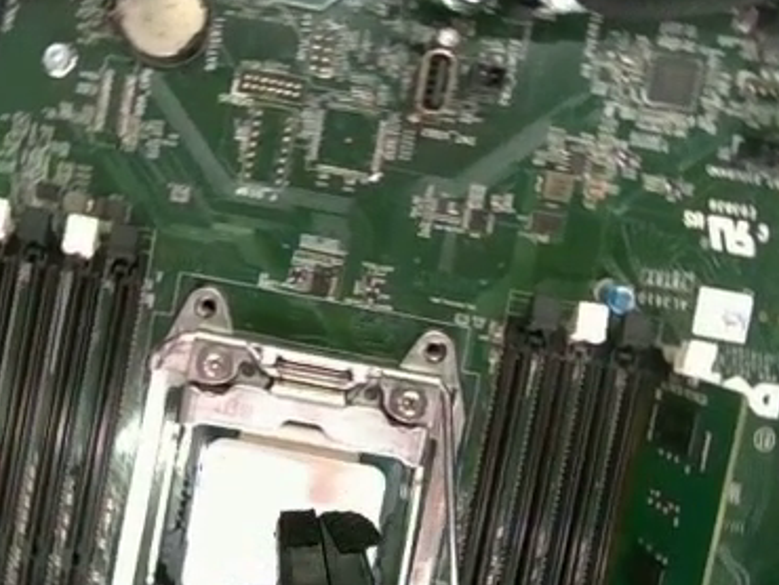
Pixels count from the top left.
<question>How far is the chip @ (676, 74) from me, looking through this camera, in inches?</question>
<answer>Approximately 7.8 inches.</answer>
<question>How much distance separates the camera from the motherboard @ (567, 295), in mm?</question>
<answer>Depth: 200 millimeters.</answer>
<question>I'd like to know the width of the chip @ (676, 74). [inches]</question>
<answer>Somewhere near 0.5 inches.</answer>
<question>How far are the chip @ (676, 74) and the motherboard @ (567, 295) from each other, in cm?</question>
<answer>Roughly 5.9 centimeters.</answer>
